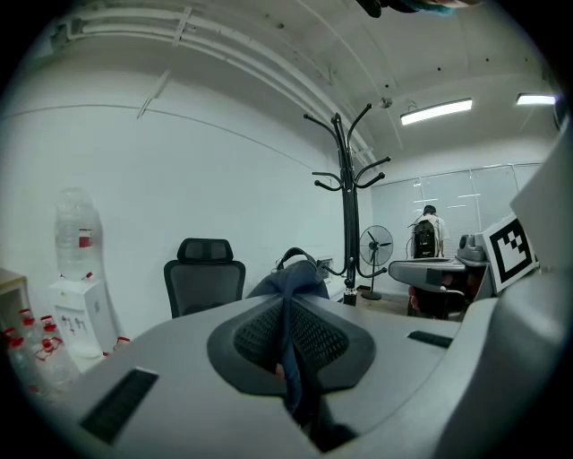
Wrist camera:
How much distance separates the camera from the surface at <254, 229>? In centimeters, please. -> The camera is 126.4 centimeters from the surface at <254, 229>.
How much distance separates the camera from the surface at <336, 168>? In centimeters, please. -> The camera is 245.8 centimeters from the surface at <336, 168>.
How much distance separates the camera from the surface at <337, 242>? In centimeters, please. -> The camera is 223.9 centimeters from the surface at <337, 242>.
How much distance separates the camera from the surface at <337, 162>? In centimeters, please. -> The camera is 255.0 centimeters from the surface at <337, 162>.
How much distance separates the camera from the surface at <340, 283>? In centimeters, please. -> The camera is 117.0 centimeters from the surface at <340, 283>.
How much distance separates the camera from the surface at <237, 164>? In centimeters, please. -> The camera is 117.1 centimeters from the surface at <237, 164>.
